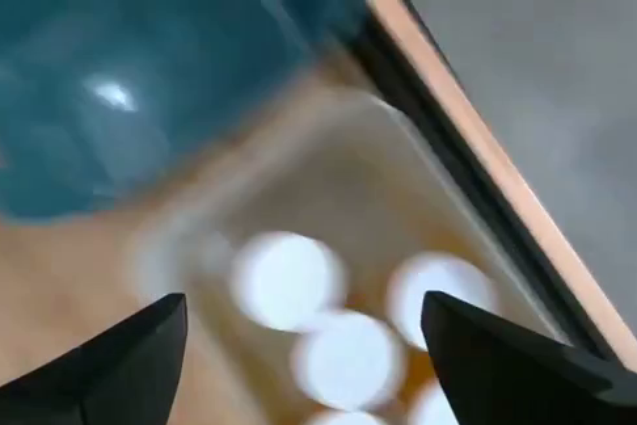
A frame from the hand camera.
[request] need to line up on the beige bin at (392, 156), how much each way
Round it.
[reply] Right by 6 cm and up by 1 cm
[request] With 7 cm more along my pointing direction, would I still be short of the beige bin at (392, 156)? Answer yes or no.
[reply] Yes
